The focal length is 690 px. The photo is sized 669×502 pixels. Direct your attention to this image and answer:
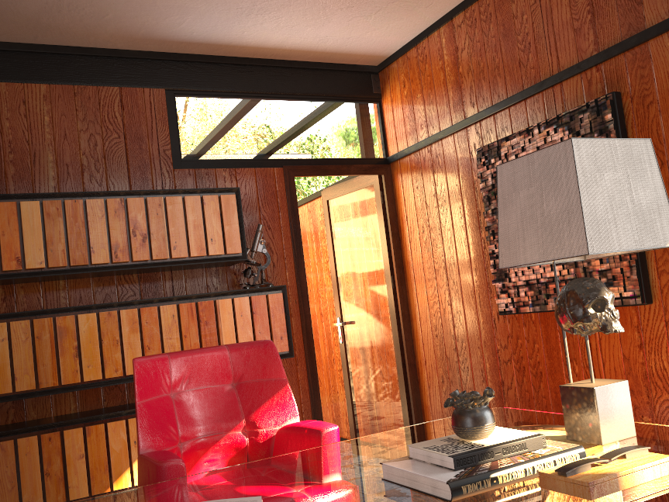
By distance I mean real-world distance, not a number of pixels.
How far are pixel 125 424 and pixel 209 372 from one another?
0.81 meters

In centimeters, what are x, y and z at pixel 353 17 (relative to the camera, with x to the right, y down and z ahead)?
(10, -125, 370)

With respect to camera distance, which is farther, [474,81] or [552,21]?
[474,81]

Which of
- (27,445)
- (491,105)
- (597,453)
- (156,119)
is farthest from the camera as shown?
(156,119)

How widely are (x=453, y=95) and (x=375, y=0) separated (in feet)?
2.22

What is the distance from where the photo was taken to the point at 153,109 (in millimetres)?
3831

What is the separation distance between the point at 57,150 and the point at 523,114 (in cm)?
236

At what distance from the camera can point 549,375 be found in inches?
129

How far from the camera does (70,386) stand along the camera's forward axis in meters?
3.20

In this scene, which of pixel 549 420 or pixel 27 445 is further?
pixel 27 445

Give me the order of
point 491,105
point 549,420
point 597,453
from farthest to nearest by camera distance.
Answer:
point 491,105 > point 549,420 > point 597,453

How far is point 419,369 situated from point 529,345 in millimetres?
1057

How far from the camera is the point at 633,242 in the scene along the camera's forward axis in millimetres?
1591

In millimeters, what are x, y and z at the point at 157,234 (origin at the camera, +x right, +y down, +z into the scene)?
(-874, -80, 3437)

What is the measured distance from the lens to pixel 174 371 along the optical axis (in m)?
2.65

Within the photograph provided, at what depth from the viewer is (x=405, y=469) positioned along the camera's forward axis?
1507 millimetres

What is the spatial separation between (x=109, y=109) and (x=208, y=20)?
2.38ft

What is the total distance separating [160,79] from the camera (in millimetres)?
3871

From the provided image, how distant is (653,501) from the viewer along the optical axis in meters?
1.20

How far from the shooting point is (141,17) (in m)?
3.42

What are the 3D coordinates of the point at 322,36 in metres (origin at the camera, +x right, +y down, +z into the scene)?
(-0.07, -1.21, 3.90)

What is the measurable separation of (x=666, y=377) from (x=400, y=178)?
2126 millimetres

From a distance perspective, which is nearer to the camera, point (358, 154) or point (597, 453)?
point (597, 453)
